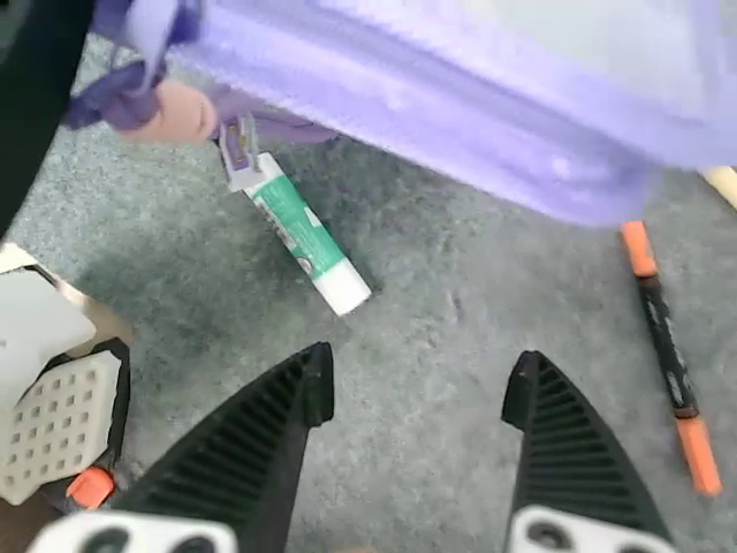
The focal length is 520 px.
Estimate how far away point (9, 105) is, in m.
0.078
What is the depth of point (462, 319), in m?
0.253
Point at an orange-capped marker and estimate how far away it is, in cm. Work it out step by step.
Location: (668, 358)
Edges: (633, 221), (710, 495)
Size in pixels = √((710 - 633)² + (495 - 221)²) = 285 px
True size ≈ 13.8 cm
Distance = focal length · true size / size in pixels = 520 · 13.8 / 285 = 25.2 cm
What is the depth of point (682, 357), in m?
0.252
